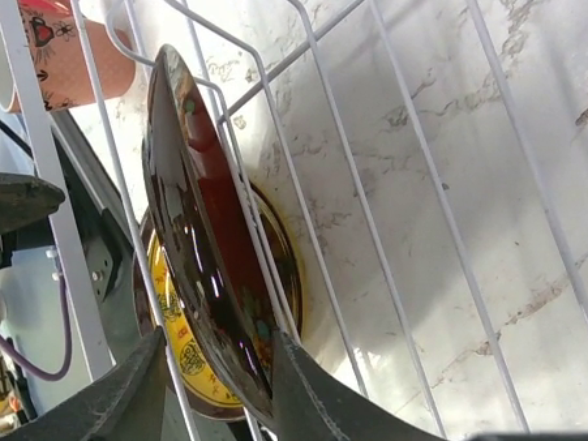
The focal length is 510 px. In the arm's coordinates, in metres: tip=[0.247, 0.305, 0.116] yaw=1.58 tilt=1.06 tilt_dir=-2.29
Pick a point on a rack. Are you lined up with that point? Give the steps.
Rack: at (520, 369)
Where the gripper would land if lowered vertically: (217, 343)
Gap right in the picture ≈ 0.042 m
Gap up in the picture ≈ -0.023 m
Picture right, in the arm's axes = (cos(yaw), sin(yaw)) = (cos(1.58), sin(1.58)) = (-0.009, 1.000)
Picture up, in the arm's axes = (-sin(yaw), cos(yaw)) = (-1.000, -0.009)
Move = gap right × picture right + gap up × picture up = 0.042 × (-0.009, 1.000) + (-0.023) × (-1.000, -0.009) = (0.023, 0.042) m
Goal = tip + move = (0.247, 0.305) + (0.023, 0.042) = (0.270, 0.347) m
Length of the move = √(0.023² + 0.042²) = 0.048 m
Lined up (within 0.02 m)? 0.048 ≥ 0.02, so no
